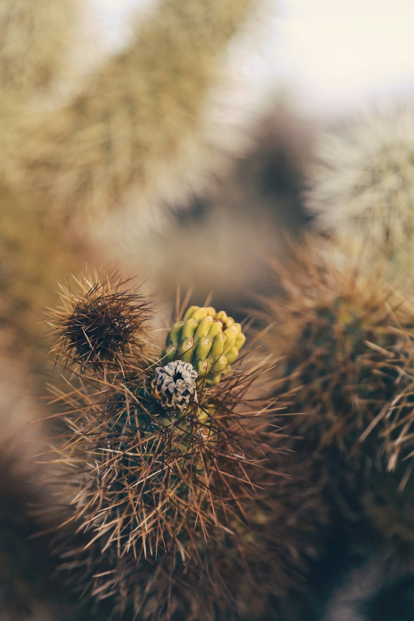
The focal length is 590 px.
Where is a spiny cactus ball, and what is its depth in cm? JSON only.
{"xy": [98, 323], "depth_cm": 18.9}
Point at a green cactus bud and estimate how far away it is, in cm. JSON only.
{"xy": [205, 342], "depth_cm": 19.8}
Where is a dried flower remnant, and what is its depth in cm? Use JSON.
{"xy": [174, 385], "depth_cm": 19.1}
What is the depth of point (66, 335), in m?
0.192
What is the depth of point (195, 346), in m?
0.200
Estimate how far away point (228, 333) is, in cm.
20.1
